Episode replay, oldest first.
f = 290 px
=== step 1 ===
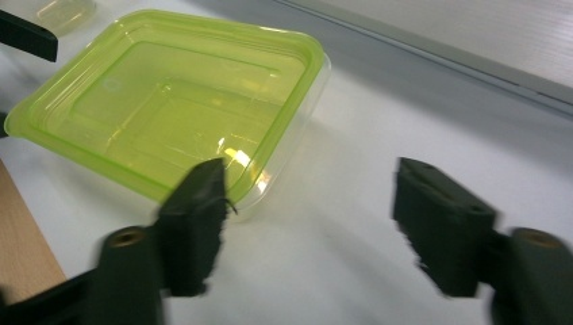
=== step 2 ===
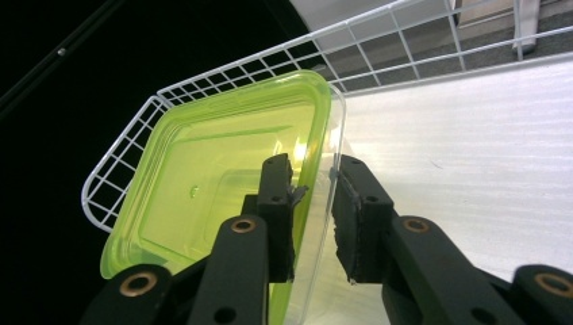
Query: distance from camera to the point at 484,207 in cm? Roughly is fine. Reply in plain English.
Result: Approximately 12 cm.
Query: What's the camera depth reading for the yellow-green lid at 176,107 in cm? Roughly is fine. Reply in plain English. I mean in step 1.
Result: Estimated at 20 cm.
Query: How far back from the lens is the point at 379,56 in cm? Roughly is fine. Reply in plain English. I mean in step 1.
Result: Maybe 21 cm.
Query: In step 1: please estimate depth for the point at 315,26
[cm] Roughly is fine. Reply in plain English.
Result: Estimated at 24 cm.
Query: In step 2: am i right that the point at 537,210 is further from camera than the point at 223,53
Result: No.
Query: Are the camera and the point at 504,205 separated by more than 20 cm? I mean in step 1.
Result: No.
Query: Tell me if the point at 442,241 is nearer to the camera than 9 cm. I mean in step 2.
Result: Yes.
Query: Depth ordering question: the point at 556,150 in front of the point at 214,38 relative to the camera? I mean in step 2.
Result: Yes.
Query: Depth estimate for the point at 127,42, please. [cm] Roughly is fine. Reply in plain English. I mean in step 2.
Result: Roughly 110 cm.
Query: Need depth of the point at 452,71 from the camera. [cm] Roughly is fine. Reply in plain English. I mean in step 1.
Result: Maybe 19 cm.
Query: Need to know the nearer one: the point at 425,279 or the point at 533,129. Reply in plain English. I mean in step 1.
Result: Should be the point at 425,279.
